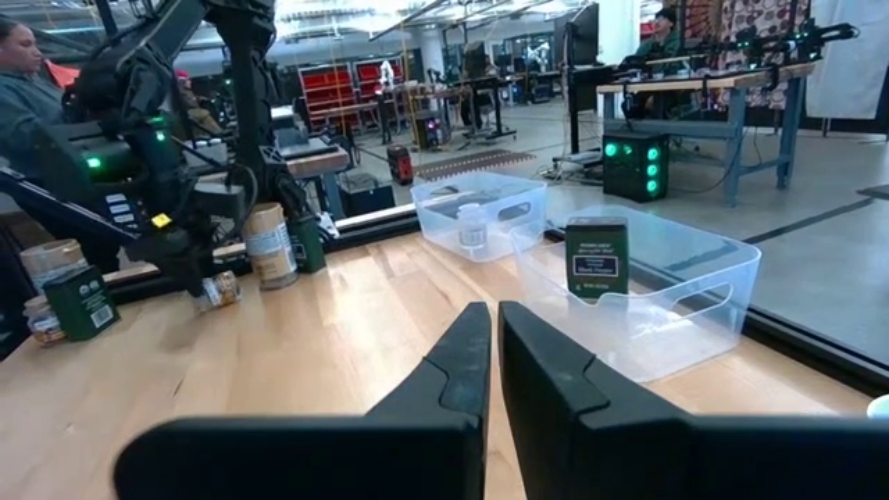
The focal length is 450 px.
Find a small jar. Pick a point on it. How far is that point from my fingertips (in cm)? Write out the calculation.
Where the fingertips would meet: at (488, 329), depth ≈ 10.9 cm
Small jar: at (45, 327), depth ≈ 56.3 cm
Ahead = object depth - fingertip depth = 56.3 - 10.9 = 45.4 cm
Right of the fingertips ≈ -51.8 cm
Down from the fingertips ≈ 7.5 cm
Total distance = √(ahead² + right² + down²) = √(45.4² + (-51.8)² + 7.5²) = 69.3 cm
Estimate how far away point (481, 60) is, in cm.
472.2
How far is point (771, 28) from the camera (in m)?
3.161
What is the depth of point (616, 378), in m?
0.068
